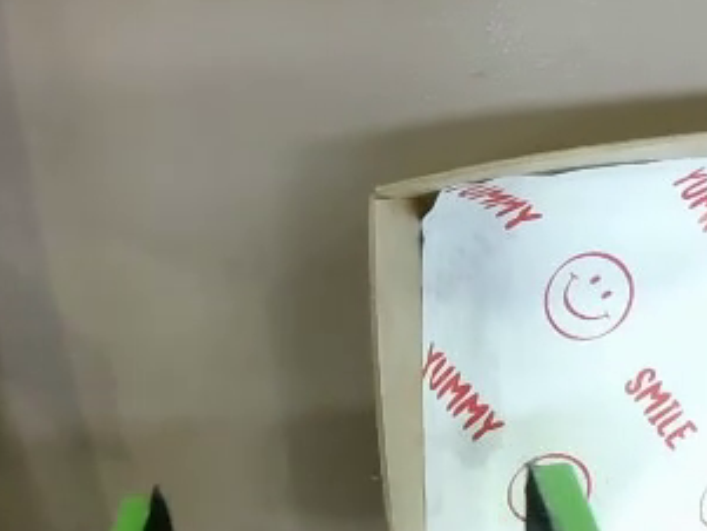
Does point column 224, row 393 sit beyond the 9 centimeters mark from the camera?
yes
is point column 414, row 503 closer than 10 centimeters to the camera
no
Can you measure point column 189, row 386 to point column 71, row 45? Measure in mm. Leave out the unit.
70
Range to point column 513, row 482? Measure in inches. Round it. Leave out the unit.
7
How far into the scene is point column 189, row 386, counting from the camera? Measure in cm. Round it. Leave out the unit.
17
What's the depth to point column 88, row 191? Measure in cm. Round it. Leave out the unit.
15
